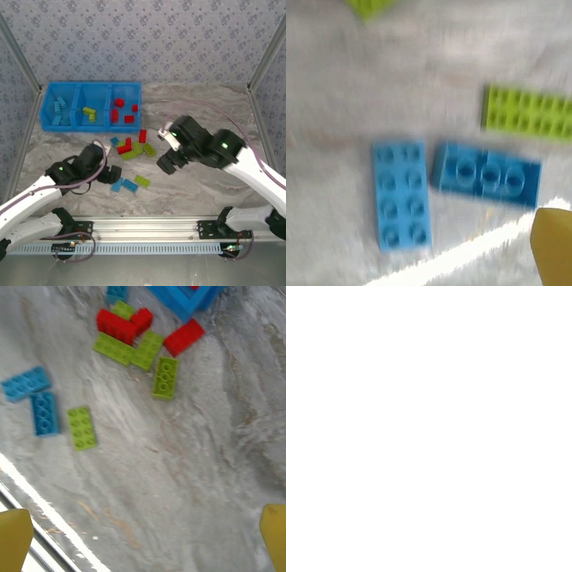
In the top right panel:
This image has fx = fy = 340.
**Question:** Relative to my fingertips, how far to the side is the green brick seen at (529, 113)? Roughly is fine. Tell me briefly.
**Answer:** Something like 99 millimetres right.

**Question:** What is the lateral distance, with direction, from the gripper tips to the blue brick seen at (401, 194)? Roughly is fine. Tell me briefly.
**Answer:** For the blue brick seen at (401, 194): 10 millimetres right.

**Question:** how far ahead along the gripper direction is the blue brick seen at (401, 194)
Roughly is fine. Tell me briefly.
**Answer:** About 91 millimetres along the axis.

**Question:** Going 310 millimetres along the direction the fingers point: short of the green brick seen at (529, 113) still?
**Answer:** no

